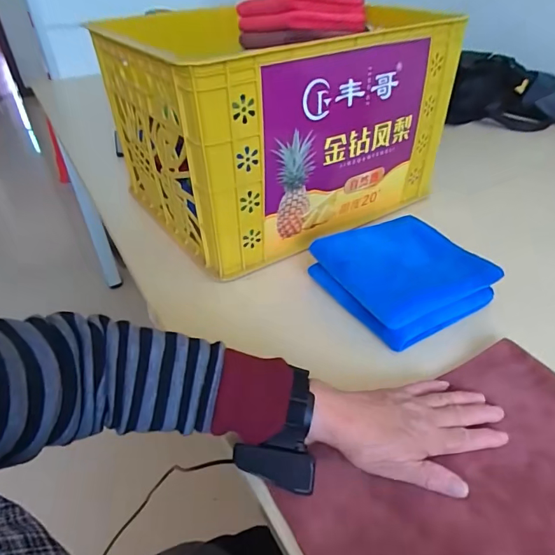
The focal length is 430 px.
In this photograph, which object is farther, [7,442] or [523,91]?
[523,91]

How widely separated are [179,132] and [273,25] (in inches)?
16.41

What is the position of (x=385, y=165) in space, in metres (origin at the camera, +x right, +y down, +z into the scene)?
(0.176, -0.183, 0.701)

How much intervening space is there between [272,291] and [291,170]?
0.569 ft

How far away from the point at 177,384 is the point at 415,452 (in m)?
0.211

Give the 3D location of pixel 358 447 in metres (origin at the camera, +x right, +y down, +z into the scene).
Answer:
(0.067, 0.141, 0.356)

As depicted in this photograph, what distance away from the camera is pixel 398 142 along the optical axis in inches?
27.25

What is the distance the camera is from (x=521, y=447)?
392 mm

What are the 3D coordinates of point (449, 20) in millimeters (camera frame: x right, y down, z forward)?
(260, -389, 651)

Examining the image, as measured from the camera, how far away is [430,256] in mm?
536

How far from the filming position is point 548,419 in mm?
414

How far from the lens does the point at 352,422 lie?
14.29 inches

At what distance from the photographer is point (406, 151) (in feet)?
2.356

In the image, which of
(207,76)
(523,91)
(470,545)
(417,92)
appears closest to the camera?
(470,545)

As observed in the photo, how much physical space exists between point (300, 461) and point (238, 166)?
34.8cm

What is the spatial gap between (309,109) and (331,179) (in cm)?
12.0

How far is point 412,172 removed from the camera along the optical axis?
30.13 inches

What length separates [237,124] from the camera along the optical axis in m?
0.507

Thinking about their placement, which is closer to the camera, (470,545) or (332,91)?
(470,545)

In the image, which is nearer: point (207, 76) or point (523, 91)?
point (207, 76)

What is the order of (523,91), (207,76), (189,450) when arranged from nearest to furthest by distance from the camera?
1. (207,76)
2. (189,450)
3. (523,91)

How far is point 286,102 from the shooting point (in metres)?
0.533

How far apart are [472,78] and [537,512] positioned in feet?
3.856
